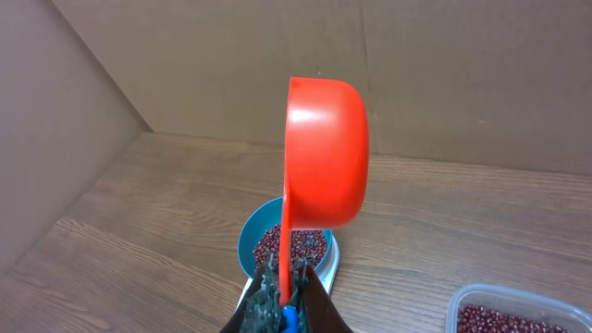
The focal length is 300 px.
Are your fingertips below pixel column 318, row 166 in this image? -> Yes.
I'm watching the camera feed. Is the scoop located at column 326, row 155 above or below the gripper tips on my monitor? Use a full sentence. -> In the shot, the scoop located at column 326, row 155 is above the gripper tips.
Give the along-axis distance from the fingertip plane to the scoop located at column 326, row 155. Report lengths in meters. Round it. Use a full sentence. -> Moving straight along its axis, the tool tip reaches the level of the scoop located at column 326, row 155 after 0.01 m.
